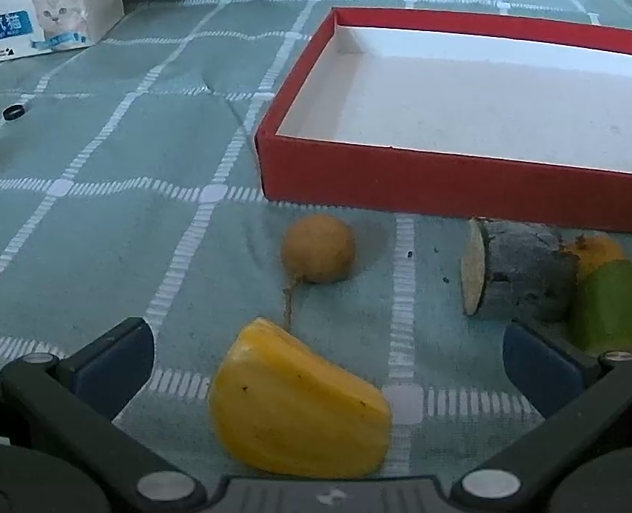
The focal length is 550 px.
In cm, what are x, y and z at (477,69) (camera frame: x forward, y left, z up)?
(34.8, -10.9, 12.4)

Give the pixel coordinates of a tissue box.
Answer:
(39,13)

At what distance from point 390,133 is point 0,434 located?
0.245 metres

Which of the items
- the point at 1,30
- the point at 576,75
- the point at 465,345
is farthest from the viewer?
the point at 1,30

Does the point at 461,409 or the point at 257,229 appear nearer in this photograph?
the point at 461,409

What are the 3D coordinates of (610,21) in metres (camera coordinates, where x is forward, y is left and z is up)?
(0.447, -0.287, 0.221)

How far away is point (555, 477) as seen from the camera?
65 millimetres

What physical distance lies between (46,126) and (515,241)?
0.955ft

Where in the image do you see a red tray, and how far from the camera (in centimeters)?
(542, 192), 21.8 centimeters

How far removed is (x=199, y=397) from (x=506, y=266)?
10.9 centimetres

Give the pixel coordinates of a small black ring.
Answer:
[15,113]

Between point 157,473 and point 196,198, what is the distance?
0.201 m

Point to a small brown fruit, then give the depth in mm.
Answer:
(318, 250), 202 mm

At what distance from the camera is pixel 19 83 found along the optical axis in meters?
0.379

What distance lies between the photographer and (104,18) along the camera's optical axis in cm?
44.1

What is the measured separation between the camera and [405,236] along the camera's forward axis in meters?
0.232

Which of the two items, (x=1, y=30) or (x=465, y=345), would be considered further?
(x=1, y=30)

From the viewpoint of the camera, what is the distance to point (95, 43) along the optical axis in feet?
1.406

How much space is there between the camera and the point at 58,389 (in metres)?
0.086

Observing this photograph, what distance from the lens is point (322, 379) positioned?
0.474 feet

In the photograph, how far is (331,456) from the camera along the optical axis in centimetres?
14.5
